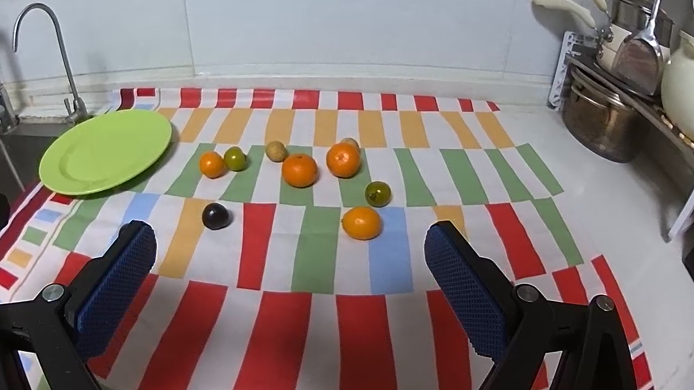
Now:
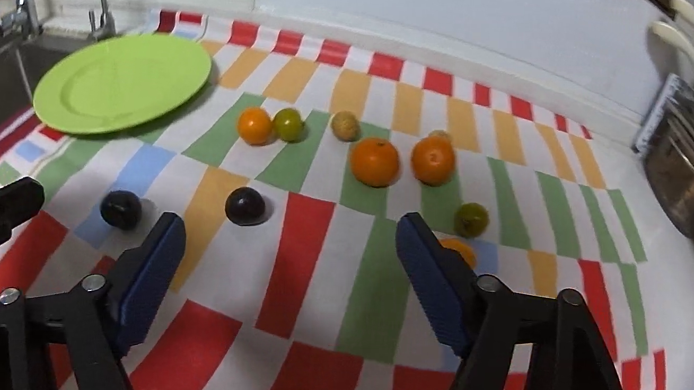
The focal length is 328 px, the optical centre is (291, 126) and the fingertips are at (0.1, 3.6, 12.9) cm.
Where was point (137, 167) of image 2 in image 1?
[135, 209]
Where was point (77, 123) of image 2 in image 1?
[79, 187]
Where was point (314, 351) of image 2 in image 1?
[278, 294]
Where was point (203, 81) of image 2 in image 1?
[168, 140]
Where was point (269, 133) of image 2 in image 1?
[222, 167]
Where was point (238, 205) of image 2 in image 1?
[210, 215]
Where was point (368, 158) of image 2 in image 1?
[293, 169]
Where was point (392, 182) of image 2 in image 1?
[314, 181]
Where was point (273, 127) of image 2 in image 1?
[224, 163]
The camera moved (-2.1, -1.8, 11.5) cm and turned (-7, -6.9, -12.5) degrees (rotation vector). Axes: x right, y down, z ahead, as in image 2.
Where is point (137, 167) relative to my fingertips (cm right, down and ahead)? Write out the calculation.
Same point in image 1: (135, 209)
Lens distortion: too large to triangulate
Depth: about 25.2 cm
Right of the camera: about -12.9 cm
Down from the camera: about 3.5 cm
From the fingertips = (right, down, depth) - fingertips = (-12.9, 3.5, 25.2) - (0.1, 3.6, 12.9) = (-13.0, -0.1, 12.3) cm
Would closing now pinch that exact spot? no
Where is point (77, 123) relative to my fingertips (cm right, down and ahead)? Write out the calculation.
Same point in image 1: (79, 187)
Lens distortion: too large to triangulate
Depth: about 26.7 cm
Right of the camera: about -20.6 cm
Down from the camera: about -0.3 cm
From the fingertips = (right, down, depth) - fingertips = (-20.6, -0.3, 26.7) - (0.1, 3.6, 12.9) = (-20.7, -3.9, 13.8) cm
Would closing now pinch that exact spot? no
